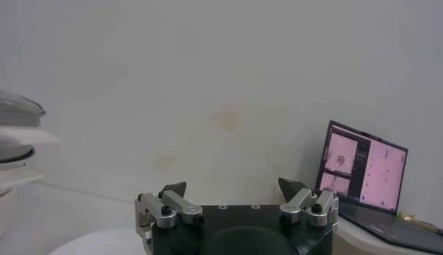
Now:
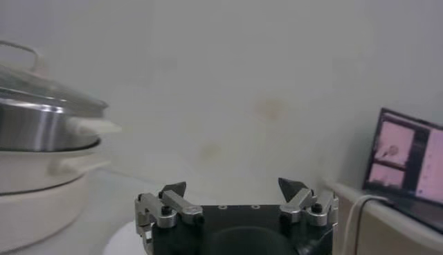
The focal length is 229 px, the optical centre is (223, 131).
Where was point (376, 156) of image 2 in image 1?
[325, 166]
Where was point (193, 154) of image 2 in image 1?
[148, 166]
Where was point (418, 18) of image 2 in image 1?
[358, 42]
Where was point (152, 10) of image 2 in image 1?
[106, 15]
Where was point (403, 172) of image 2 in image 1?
[348, 181]
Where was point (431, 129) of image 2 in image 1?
[371, 141]
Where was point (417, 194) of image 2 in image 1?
[360, 200]
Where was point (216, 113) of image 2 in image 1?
[173, 123]
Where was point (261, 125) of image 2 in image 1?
[219, 135]
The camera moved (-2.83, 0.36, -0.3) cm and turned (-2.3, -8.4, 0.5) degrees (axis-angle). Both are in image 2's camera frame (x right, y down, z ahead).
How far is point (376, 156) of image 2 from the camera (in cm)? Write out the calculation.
Match in image 1: (325, 166)
Lens distortion: small
With the camera's turn undone = (325, 166) rotated by (2.3, 8.4, -0.5) degrees = (368, 158)
Shift in x = 368 − 376 = -8 px, too small to triangulate
Estimated depth ≈ 68.4 cm
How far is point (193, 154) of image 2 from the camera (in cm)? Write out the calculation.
Match in image 1: (148, 166)
Lens distortion: small
With the camera's turn undone = (148, 166) rotated by (2.3, 8.4, -0.5) degrees = (184, 156)
Shift in x = 184 − 193 = -9 px, too small to triangulate
Estimated depth ≈ 70.8 cm
